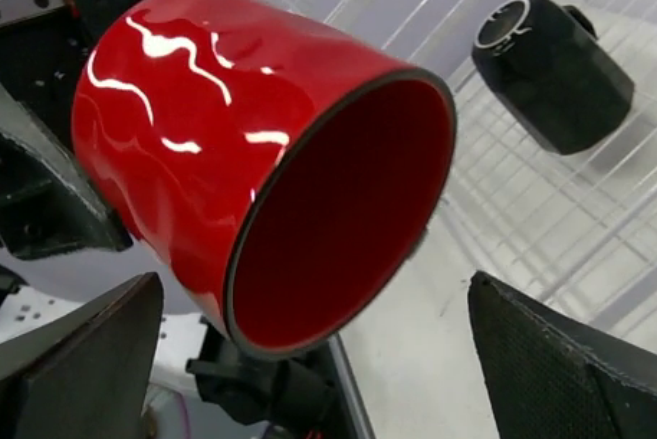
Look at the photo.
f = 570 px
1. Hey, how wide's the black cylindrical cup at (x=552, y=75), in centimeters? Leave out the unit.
8.0
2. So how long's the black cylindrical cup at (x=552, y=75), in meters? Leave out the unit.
0.125
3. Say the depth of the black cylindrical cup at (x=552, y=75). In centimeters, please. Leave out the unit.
39.7
